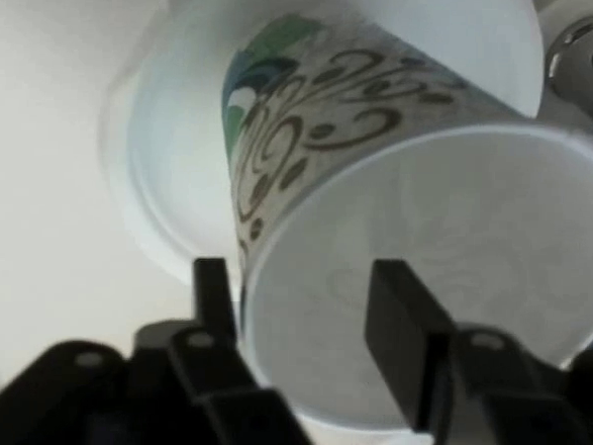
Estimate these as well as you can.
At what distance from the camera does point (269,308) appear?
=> 174mm
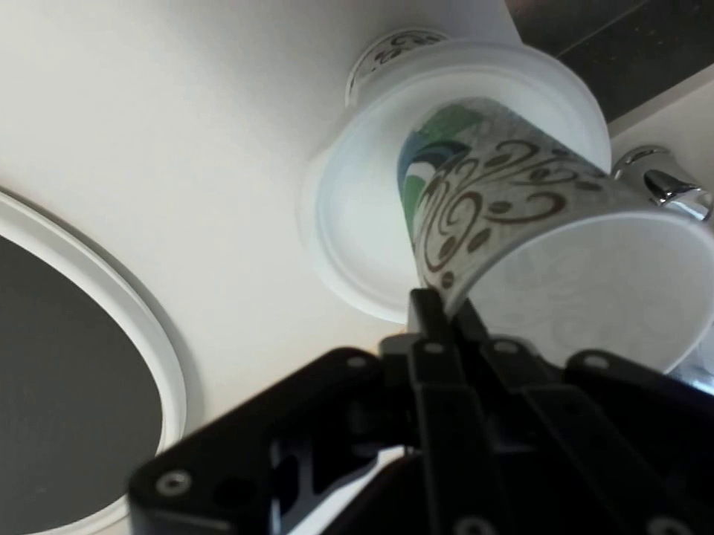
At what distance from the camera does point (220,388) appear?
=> 511mm
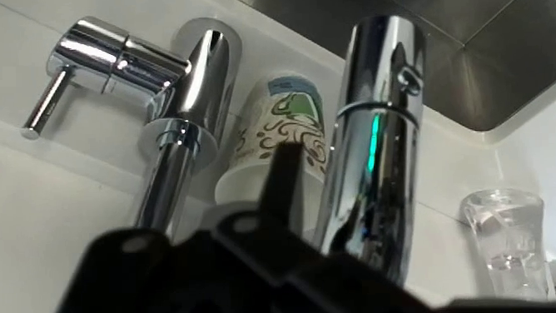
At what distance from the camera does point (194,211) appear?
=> 495mm
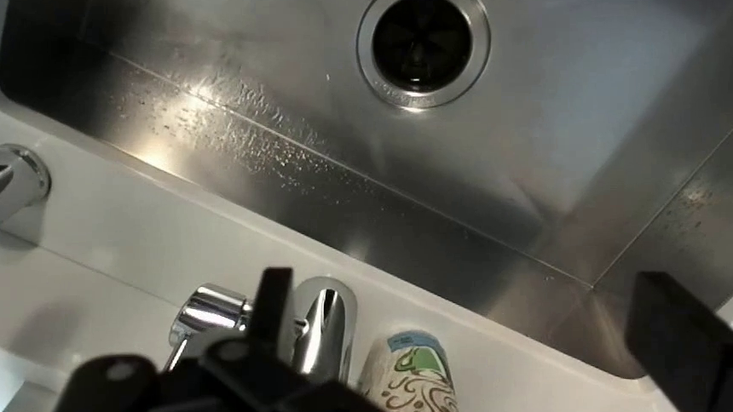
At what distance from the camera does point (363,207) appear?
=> 623mm
